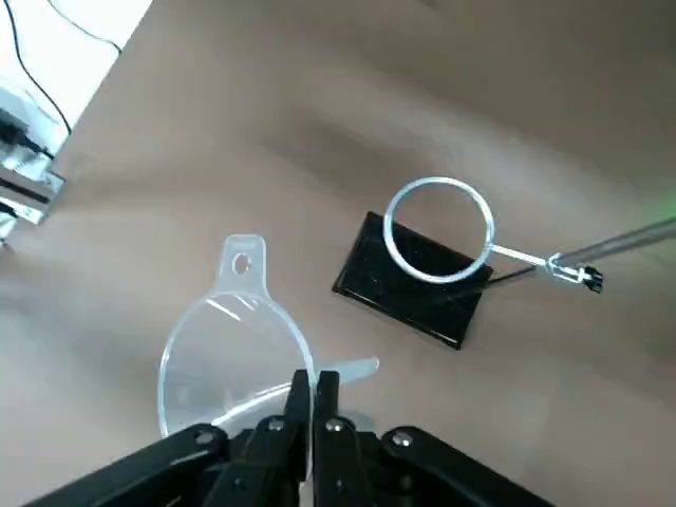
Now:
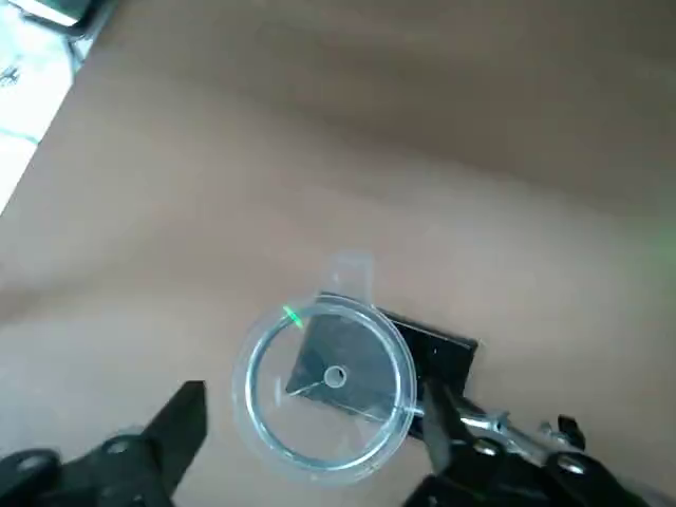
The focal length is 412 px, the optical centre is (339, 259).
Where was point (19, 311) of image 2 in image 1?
[99, 198]
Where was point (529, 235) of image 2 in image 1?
[546, 187]
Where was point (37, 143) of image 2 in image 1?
[119, 50]
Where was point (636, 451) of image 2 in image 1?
[602, 363]
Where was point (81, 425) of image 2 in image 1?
[153, 299]
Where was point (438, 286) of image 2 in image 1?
[466, 220]
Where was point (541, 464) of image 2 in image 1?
on the gripper
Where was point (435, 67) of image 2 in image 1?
[486, 32]
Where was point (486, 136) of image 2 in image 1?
[521, 100]
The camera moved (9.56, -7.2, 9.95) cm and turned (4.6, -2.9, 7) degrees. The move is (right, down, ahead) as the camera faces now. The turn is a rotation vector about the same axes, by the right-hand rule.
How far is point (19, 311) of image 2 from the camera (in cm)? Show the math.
Match in image 1: (99, 198)
Lens distortion: small
Without the rotation = (99, 198) rotated by (-4.6, 2.9, -7) degrees = (124, 260)
Disparity in x = 124 - 19 = 105 px
Pixels from centre = 124 - 339 = -215 px
Depth = (focal length * move right - pixels from centre * move ahead) / disparity = (412 * 9.56 - (-215) * 9.95) / 105 = (3938.72 - (-2139.25)) / 105 = 6077.97 / 105 = 57.9 cm
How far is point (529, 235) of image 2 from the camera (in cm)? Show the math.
Match in image 1: (546, 187)
Lens distortion: small
Without the rotation = (546, 187) rotated by (-4.6, 2.9, -7) degrees = (561, 193)
Disparity in y = 193 - 235 = -42 px
Pixels from centre = 193 - 259 = -66 px
Depth = (focal length * move down - pixels from centre * move ahead) / disparity = (412 * (-7.2) - (-66) * 9.95) / (-42) = (-2966.4 - (-656.7)) / (-42) = -2309.7 / (-42) = 55.0 cm
